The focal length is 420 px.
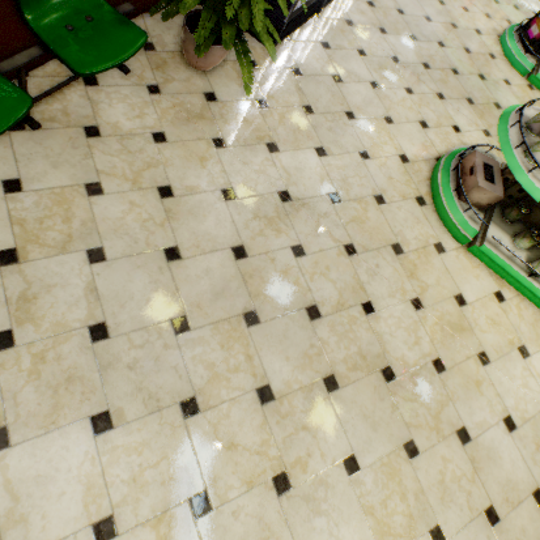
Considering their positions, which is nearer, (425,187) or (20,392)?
(20,392)

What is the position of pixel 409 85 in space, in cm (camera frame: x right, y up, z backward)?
(145, 194, -431)

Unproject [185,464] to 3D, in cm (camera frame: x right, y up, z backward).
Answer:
(-43, -96, -215)

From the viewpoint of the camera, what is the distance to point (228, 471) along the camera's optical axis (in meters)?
2.22

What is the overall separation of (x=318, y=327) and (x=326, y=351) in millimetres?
152

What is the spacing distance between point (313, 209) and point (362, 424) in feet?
4.83

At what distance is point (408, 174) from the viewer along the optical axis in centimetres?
373

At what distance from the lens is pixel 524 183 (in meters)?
3.07

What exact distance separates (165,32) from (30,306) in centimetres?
244

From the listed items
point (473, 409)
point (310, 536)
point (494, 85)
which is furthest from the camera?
point (494, 85)

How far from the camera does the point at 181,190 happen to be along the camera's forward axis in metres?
2.72

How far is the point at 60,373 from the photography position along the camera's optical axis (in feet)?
6.74

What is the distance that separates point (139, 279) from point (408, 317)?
74.8 inches

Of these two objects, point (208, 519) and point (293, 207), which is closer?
point (208, 519)

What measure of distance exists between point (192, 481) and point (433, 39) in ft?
17.2

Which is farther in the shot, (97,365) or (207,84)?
(207,84)

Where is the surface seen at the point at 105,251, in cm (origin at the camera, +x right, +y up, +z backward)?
(-96, 11, -236)

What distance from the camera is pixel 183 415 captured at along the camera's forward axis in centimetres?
223

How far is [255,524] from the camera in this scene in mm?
2190

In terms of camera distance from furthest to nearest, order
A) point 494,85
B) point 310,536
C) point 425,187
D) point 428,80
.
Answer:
point 494,85
point 428,80
point 425,187
point 310,536

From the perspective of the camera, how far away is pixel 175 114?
294cm

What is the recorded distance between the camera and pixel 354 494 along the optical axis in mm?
2458

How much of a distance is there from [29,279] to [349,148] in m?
2.65
